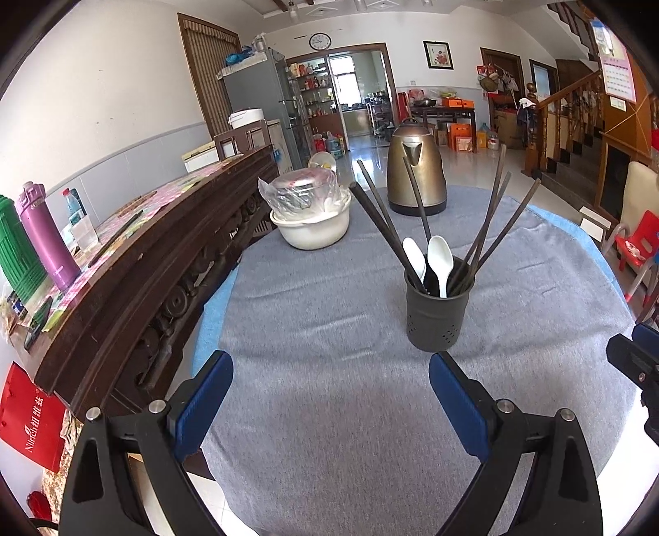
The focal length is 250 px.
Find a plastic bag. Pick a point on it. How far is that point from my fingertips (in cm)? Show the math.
Where the fingertips would meet: at (329, 349), depth ≈ 13.1 cm
Plastic bag: at (307, 194), depth ≈ 46.2 cm
Forward = object depth - fingertip depth = 46.2 - 13.1 = 33.1 cm
Right of the fingertips ≈ -4.1 cm
Down from the fingertips ≈ -20.4 cm
Distance = √(forward² + right² + down²) = √(33.1² + (-4.1)² + (-20.4)²) = 39.1 cm
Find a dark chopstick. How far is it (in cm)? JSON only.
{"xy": [355, 189], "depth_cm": 16.3}
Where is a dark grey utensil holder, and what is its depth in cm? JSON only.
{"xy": [433, 319], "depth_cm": 26.1}
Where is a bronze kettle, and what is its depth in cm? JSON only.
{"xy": [412, 140], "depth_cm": 47.7}
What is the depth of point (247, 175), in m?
0.684
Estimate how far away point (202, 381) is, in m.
0.082
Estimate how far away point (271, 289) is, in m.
0.467
